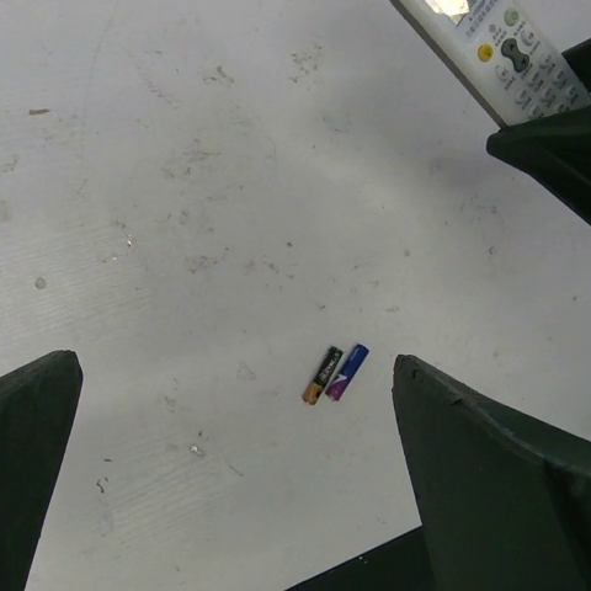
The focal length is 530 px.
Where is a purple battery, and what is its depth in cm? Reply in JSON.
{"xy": [358, 353], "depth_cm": 37.5}
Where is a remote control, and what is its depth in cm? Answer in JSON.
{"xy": [504, 60], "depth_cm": 27.0}
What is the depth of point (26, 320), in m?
0.325
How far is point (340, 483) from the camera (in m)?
0.372
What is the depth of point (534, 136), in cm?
26.0
